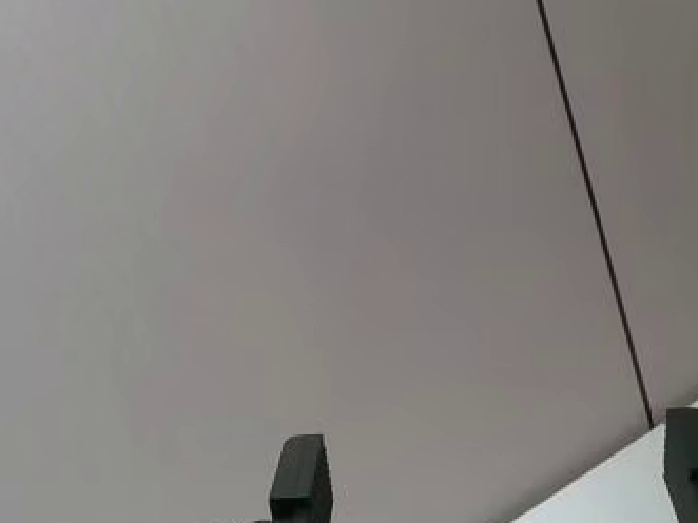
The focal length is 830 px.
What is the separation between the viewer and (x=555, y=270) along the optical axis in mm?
536

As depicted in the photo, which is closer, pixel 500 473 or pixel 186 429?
pixel 186 429

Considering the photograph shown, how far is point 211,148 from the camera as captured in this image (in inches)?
17.54

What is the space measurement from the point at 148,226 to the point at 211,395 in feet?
0.333

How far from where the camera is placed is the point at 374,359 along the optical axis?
50.9 cm

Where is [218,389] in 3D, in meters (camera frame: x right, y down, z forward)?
(-0.070, 0.069, 0.481)

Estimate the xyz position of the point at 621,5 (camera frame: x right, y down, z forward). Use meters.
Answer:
(0.173, -0.163, 0.502)

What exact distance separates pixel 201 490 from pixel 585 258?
0.896 feet

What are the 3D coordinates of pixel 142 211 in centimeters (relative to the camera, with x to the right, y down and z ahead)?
(-10.4, -2.6, 44.3)

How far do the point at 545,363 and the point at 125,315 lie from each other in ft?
0.873

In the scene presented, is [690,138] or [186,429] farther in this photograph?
[690,138]

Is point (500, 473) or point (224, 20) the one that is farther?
point (500, 473)

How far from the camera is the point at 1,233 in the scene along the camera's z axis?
424mm

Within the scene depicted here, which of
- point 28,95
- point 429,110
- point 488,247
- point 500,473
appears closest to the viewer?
point 28,95

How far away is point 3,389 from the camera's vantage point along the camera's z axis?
44.3cm

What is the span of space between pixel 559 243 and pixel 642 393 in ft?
0.465

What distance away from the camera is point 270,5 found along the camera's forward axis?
0.435m

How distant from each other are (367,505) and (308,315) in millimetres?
132

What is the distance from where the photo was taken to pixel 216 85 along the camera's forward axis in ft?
1.437

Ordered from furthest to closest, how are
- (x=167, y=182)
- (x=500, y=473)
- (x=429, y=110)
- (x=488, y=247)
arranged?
(x=500, y=473) → (x=488, y=247) → (x=429, y=110) → (x=167, y=182)

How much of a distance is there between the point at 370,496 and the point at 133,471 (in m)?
0.142

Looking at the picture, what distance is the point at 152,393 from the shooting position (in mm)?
469

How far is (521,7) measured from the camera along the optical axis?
1.578 ft
